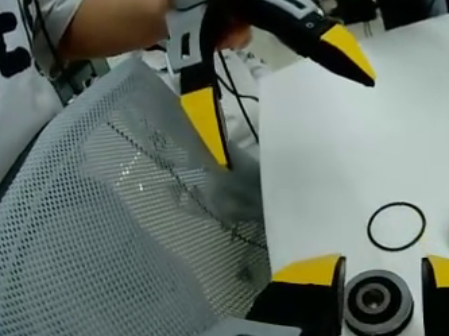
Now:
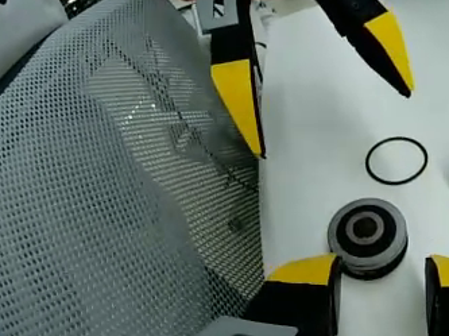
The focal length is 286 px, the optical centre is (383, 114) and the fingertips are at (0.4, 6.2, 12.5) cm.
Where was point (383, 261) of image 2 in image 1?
[391, 327]
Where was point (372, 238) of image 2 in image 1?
[380, 307]
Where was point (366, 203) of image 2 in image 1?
[372, 274]
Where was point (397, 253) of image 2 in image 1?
[403, 318]
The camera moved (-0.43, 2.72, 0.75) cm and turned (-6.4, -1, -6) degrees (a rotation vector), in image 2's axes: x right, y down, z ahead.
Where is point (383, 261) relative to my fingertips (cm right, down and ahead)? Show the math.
In image 1: (391, 327)
Lens distortion: too large to triangulate
Depth by eye ≈ 12.7 cm
Right of the camera ≈ 0.0 cm
Down from the camera ≈ 7.2 cm
Offset = (right, down, depth) - fingertips = (0.0, 7.2, 12.7) - (0.4, 6.2, 12.5) = (-0.4, 1.0, 0.2) cm
Between the fingers? yes
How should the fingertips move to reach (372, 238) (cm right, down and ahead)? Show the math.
In image 1: (380, 307)
Lens distortion: too large to triangulate
Depth by eye ≈ 13.4 cm
Right of the camera ≈ -0.5 cm
Down from the camera ≈ 6.2 cm
Offset = (right, down, depth) - fingertips = (-0.5, 6.2, 13.4) - (0.4, 6.2, 12.5) = (-0.9, 0.0, 0.9) cm
Between the fingers? maybe
